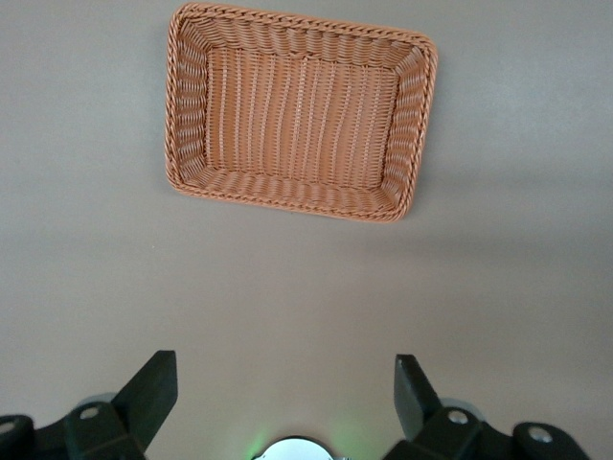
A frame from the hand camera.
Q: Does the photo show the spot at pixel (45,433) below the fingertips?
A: Yes.
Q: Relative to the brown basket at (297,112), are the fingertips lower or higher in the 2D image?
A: In the 2D image, the fingertips appear lower than the brown basket at (297,112).
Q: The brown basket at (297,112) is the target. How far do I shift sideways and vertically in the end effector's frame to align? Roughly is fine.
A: You'd move 1 cm to the left and 21 cm up.
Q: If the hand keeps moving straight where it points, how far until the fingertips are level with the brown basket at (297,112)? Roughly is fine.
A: The brown basket at (297,112): 40 cm.
